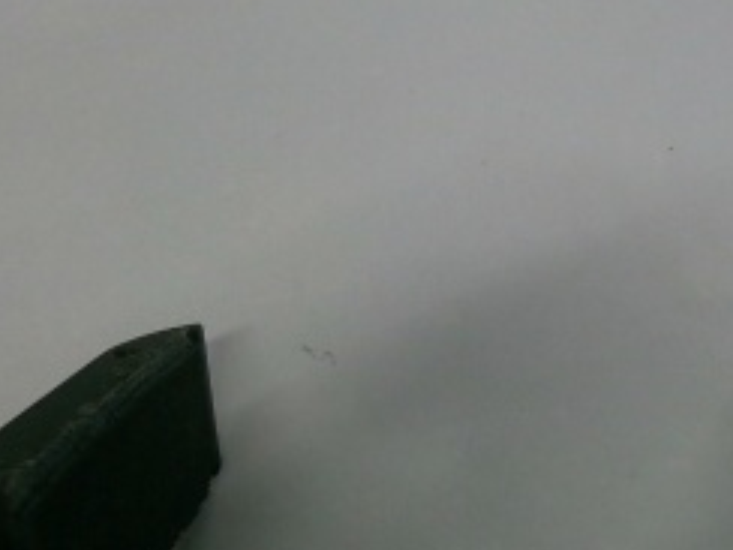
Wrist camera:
1. What's the distance between the surface at 665,515 and the surface at 337,422? Answer in cm. Number only.
5
2. Which one is closer up, the surface at 665,515 or the surface at 70,247?
surface at 665,515
3. Given the surface at 133,157 and the surface at 337,422, return the one farther from the camera.
surface at 133,157
4. Depth-wise, the surface at 623,497 or the surface at 301,19: which comes first?
surface at 623,497
